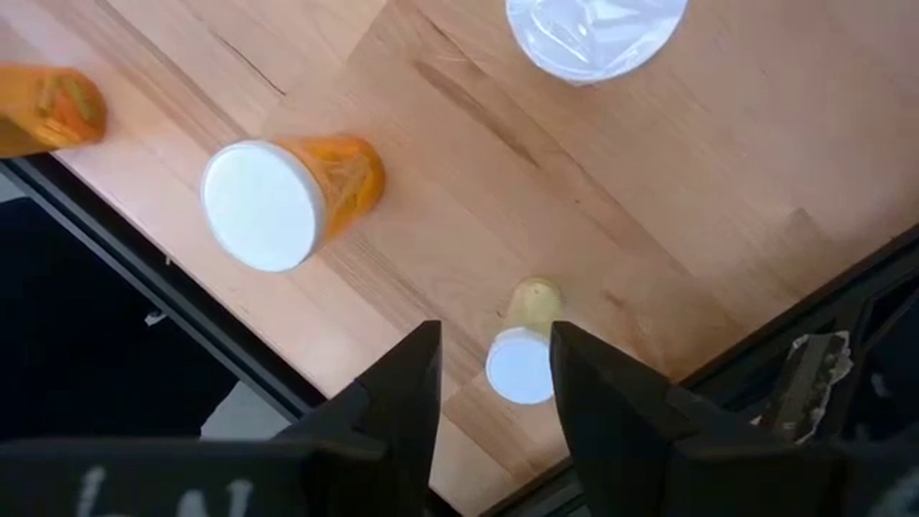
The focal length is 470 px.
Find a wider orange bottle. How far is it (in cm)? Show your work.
Location: (52, 106)
Endpoints: (53, 68), (53, 150)
Apparent size = 150 − 68 = 82 px
True size ≈ 3.7 cm
Depth = focal length × true size / apparent size = 470 × 3.7 / 82 = 21.2 cm
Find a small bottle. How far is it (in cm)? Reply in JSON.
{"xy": [519, 371], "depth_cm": 15.6}
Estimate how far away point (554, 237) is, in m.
0.202
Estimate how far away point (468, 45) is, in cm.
18.3
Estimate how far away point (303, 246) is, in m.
0.153
